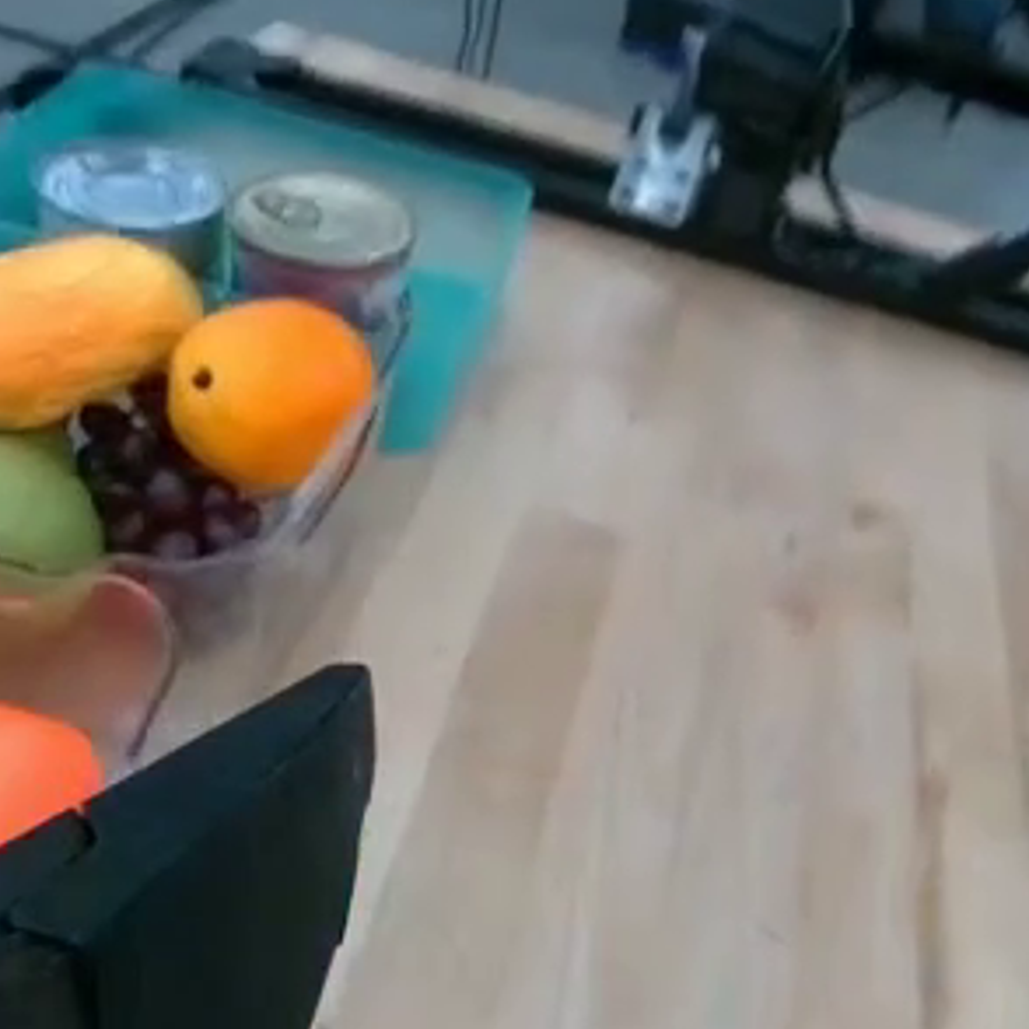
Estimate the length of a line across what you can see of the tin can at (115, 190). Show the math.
Physical size ≈ 8.3 cm
Edges: (43, 170), (218, 220)
Size in pixels = √((218 − 43)² + (220 − 170)²) = 182 px
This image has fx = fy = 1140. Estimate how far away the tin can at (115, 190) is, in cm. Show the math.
Depth = focal length × physical size ÷ size in pixels = 1140 × 8.3 ÷ 182 = 52.0 cm
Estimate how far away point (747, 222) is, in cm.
72.9
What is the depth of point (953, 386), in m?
0.691
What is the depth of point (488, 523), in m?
0.513
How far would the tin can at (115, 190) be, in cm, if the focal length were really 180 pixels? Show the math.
Depth = focal length × physical size ÷ size in pixels = 180 × 8.3 ÷ 182 = 8.2 cm
